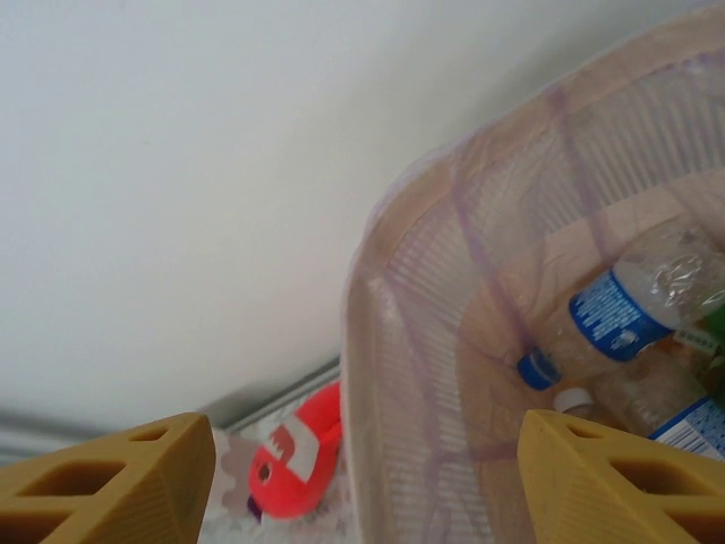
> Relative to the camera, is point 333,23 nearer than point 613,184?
no
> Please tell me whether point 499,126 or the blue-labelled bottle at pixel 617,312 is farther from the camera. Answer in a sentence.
The blue-labelled bottle at pixel 617,312 sits farther back.
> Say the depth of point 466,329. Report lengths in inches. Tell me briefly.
12.6 in, roughly.
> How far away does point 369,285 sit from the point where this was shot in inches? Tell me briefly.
Roughly 10.3 in from the viewpoint.
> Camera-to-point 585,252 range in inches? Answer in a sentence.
That's 12.5 in.
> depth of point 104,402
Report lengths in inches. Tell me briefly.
Maybe 30.5 in.
